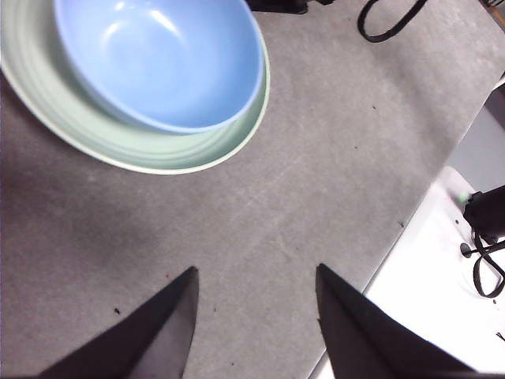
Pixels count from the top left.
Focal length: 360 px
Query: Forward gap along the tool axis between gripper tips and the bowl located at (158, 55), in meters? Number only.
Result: 0.251
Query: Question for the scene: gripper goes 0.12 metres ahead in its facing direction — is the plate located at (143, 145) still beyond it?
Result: yes
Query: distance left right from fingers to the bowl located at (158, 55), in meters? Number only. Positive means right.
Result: -0.093
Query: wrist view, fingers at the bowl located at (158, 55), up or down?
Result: up
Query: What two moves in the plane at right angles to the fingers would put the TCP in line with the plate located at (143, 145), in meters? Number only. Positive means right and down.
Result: [-0.096, -0.002]
